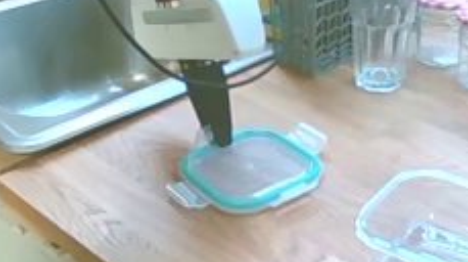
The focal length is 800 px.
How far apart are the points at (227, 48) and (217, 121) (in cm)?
11.3
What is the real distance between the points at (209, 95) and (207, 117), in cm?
3.2
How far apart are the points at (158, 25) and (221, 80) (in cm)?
9.4
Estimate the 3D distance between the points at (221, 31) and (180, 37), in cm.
8.2
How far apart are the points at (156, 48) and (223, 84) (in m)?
0.095
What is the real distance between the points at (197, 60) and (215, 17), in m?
0.082
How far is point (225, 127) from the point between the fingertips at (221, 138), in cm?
1.6
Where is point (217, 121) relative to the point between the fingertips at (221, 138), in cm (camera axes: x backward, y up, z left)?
2.0, 1.8, 0.2
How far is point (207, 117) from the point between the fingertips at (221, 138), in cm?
2.9
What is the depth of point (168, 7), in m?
0.838
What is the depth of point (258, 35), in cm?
77.4
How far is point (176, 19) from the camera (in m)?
0.830
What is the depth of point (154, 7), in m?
0.861
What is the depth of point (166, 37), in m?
0.857
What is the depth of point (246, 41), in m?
0.765
